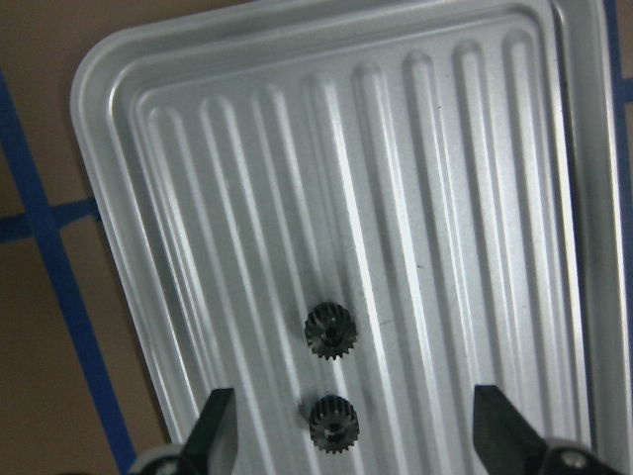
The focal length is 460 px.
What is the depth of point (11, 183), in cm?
18.0
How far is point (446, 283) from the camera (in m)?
0.201
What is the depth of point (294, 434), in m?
0.211
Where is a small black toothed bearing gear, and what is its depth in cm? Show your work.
Position in the image: (334, 430)
Edges: (329, 395), (337, 452)
Size in pixels = √((337 - 329)² + (452 - 395)²) = 58 px
Actual size ≈ 2.4 cm
Depth = focal length × actual size / size in pixels = 460 × 2.4 / 58 = 19.0 cm
